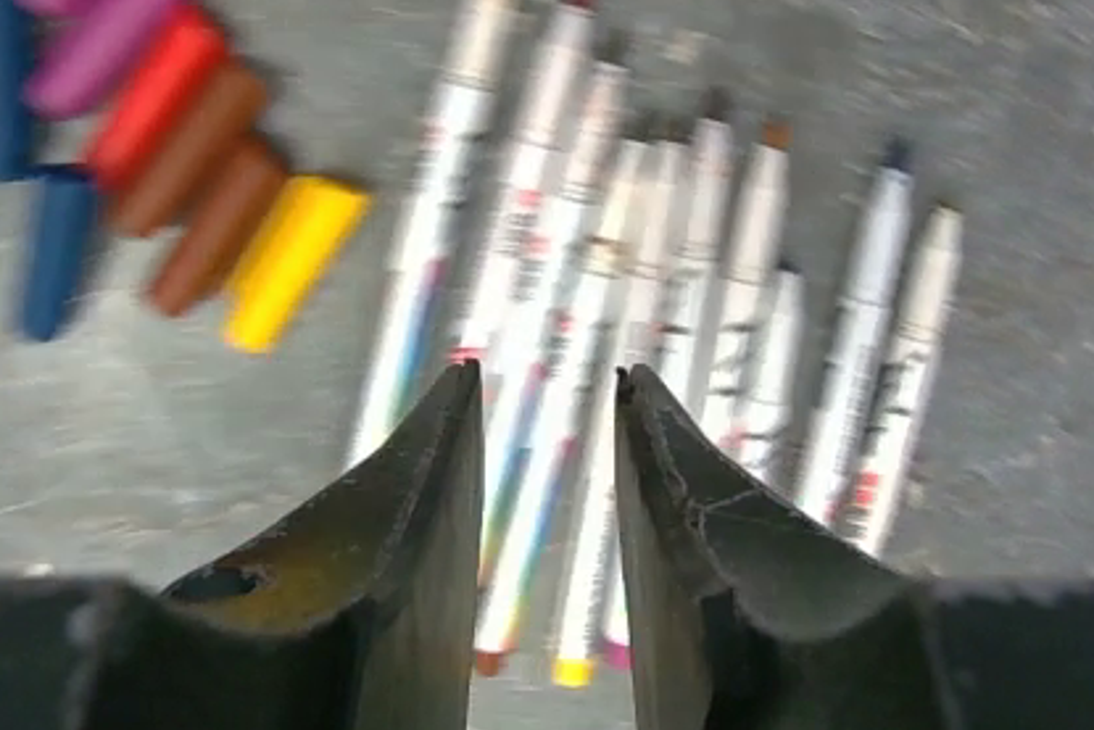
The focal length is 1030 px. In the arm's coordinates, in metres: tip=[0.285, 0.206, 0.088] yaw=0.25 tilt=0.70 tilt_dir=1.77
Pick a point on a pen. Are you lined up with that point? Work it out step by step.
Pen: at (881, 241)
Spot straight below the gripper: (537, 298)
Gap right in the picture ~ 0.076 m
Gap up in the picture ~ 0.011 m
Picture right, in the arm's axes = (cos(yaw), sin(yaw)) = (cos(0.25), sin(0.25)) = (0.969, 0.247)
Picture up, in the arm's axes = (-sin(yaw), cos(yaw)) = (-0.247, 0.969)
Move = gap right * picture right + gap up * picture up = 0.076 * (0.969, 0.247) + 0.011 * (-0.247, 0.969) = (0.071, 0.029) m
Goal = tip + move = (0.285, 0.206) + (0.071, 0.029) = (0.356, 0.235) m
Length of the move = sqrt(0.071**2 + 0.029**2) = 0.077 m
Lined up (within 0.02 m)? 0.077 >= 0.02, so no
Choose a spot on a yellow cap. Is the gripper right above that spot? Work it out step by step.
Yellow cap: at (312, 220)
Spot straight below the gripper: (537, 298)
Gap right in the picture ~ -0.046 m
Gap up in the picture ~ 0.017 m
Picture right, in the arm's axes = (cos(yaw), sin(yaw)) = (cos(0.25), sin(0.25)) = (0.969, 0.247)
Picture up, in the arm's axes = (-sin(yaw), cos(yaw)) = (-0.247, 0.969)
Move = gap right * picture right + gap up * picture up = -0.046 * (0.969, 0.247) + 0.017 * (-0.247, 0.969) = (-0.049, 0.005) m
Goal = tip + move = (0.285, 0.206) + (-0.049, 0.005) = (0.236, 0.211) m
Length of the move = sqrt((-0.049)**2 + 0.005**2) = 0.049 m
Lined up (within 0.02 m)? 0.049 >= 0.02, so no
